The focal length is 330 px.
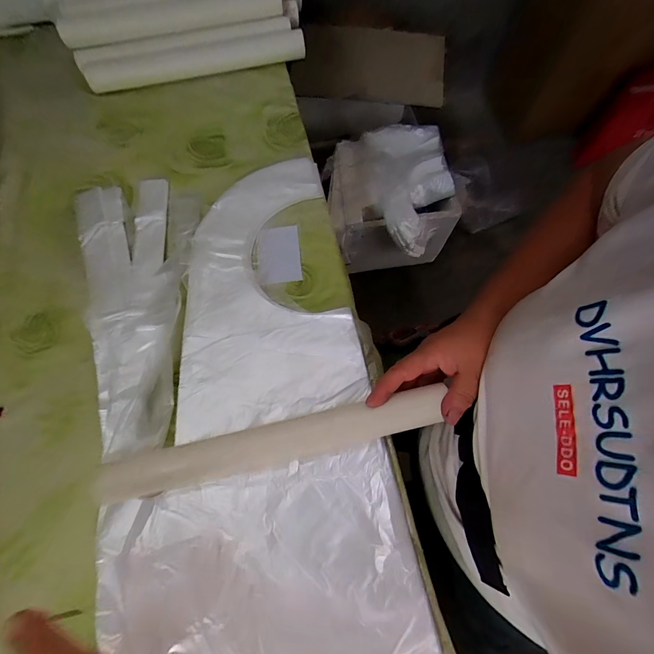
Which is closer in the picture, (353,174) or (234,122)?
(234,122)

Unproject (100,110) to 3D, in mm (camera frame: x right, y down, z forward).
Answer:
(-374, -357, 553)

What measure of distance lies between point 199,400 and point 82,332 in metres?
0.192

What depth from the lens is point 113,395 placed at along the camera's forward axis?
384 millimetres

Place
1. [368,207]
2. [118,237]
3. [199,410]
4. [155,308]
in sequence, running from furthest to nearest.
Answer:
1. [368,207]
2. [118,237]
3. [155,308]
4. [199,410]

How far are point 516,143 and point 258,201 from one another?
4.581 feet

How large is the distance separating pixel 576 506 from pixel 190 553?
338mm

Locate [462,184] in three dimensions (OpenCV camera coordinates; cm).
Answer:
(51.1, -53.9, 126.4)

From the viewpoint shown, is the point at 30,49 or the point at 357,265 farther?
the point at 357,265

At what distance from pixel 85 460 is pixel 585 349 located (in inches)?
19.31

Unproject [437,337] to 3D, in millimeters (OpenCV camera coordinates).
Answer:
(116, 11, 354)

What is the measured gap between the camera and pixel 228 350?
1.320 ft

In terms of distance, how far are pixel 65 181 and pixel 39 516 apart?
0.465 m

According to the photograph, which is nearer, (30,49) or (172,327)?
(172,327)

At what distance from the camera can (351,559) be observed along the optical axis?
0.333 meters

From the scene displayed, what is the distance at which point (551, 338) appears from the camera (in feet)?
0.800

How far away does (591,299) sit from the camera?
224 millimetres

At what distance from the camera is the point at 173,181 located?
0.504 metres

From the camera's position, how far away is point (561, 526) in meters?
0.209

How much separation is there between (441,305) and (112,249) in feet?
3.590

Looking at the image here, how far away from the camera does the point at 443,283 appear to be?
1.252 m

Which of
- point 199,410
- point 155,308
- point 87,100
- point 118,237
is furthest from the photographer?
point 87,100

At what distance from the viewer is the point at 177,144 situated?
1.759 ft
